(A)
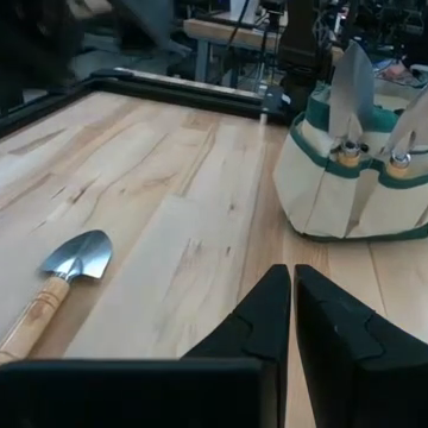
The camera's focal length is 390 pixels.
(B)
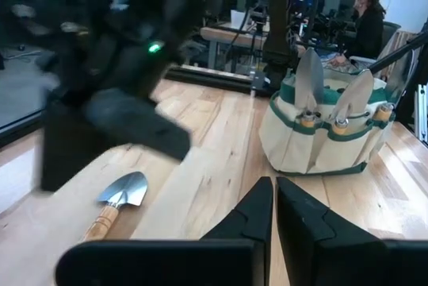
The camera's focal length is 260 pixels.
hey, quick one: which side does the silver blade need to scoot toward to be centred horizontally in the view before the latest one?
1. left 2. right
2. right
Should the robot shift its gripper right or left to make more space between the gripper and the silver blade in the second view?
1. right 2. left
1. right
